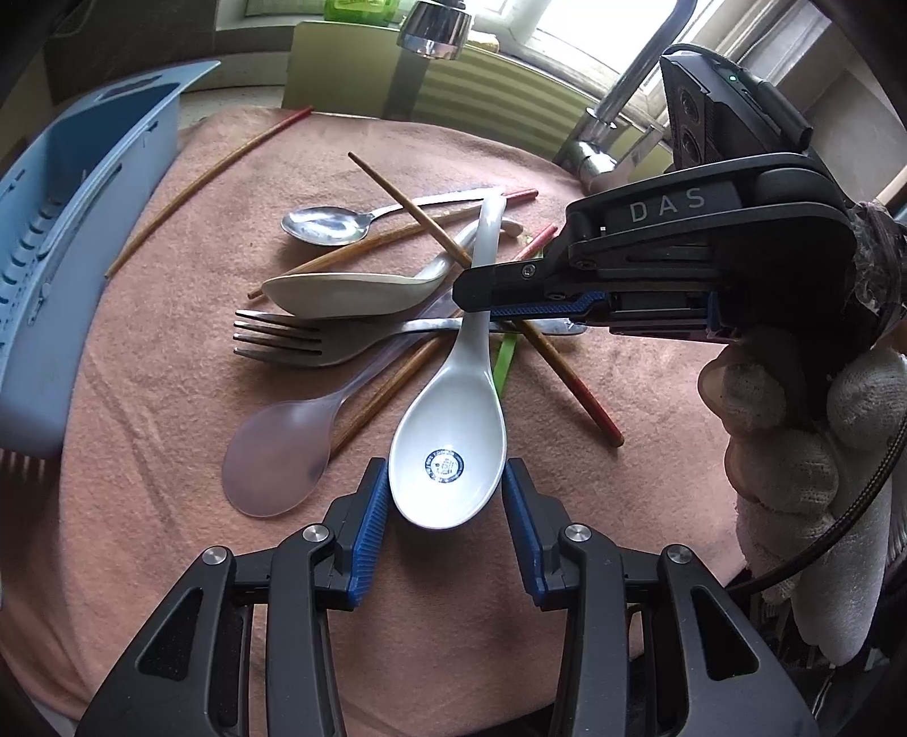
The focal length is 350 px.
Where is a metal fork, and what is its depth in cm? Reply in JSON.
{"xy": [295, 339], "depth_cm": 13.8}
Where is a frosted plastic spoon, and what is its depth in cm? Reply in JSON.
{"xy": [278, 460], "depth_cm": 11.6}
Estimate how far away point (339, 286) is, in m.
0.12
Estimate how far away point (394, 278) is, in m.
0.14
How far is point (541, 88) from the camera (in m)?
0.27
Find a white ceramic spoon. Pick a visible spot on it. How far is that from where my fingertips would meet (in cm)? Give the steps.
Where the fingertips would meet: at (447, 468), depth ≈ 13.1 cm
White ceramic spoon: at (447, 453), depth ≈ 12.5 cm
Ahead = object depth − fingertip depth = 12.5 − 13.1 = -0.6 cm
Right of the fingertips ≈ 0.0 cm
Down from the fingertips ≈ -0.7 cm
Distance = √(ahead² + right² + down²) = √((-0.6)² + 0.0² + (-0.7)²) = 0.9 cm
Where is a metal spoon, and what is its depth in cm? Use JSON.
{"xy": [326, 224], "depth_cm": 16.3}
